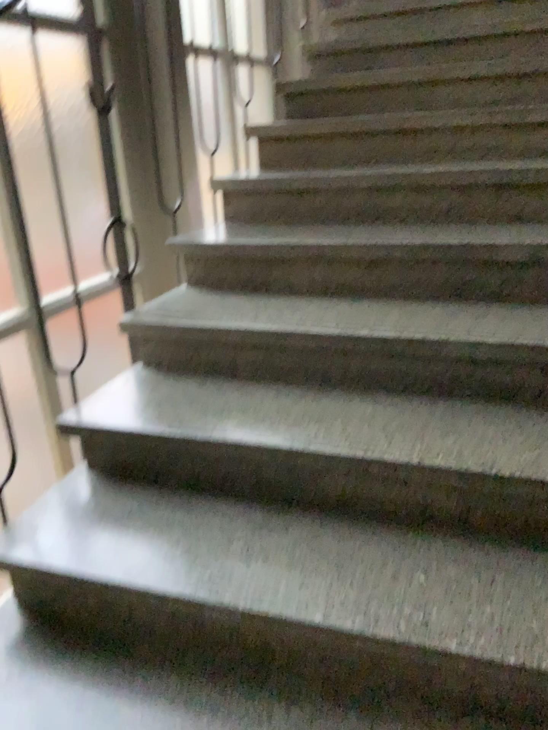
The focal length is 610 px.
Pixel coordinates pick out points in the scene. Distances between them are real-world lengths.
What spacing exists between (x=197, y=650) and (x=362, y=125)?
5.93 ft

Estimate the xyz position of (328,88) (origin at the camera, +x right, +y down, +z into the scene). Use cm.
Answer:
(22, -109, 247)

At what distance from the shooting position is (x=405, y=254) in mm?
1693

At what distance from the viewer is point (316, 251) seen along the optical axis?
1.79 m

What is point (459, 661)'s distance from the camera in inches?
40.0

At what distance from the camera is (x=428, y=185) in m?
1.94

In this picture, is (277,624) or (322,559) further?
(322,559)

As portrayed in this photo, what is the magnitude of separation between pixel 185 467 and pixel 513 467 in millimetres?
734

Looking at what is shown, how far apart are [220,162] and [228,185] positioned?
2.83ft

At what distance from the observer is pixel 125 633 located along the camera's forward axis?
124cm

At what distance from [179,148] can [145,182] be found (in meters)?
0.20

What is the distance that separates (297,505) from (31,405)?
69 centimetres

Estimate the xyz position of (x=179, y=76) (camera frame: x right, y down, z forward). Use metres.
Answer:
(-0.36, -1.10, 2.39)

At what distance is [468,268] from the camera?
1.66m

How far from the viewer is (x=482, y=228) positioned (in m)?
1.76

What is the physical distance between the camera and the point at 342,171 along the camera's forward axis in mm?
2008

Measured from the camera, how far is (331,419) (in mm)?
1393

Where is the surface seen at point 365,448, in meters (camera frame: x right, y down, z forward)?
(0.19, 0.19, 1.28)

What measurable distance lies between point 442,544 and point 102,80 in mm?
2100

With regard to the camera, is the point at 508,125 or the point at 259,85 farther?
the point at 259,85

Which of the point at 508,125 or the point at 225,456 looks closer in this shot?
the point at 225,456

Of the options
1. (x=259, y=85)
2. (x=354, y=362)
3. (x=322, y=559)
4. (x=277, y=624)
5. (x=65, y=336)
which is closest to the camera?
(x=277, y=624)

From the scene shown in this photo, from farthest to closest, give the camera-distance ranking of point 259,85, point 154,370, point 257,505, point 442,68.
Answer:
point 259,85 > point 442,68 > point 154,370 > point 257,505
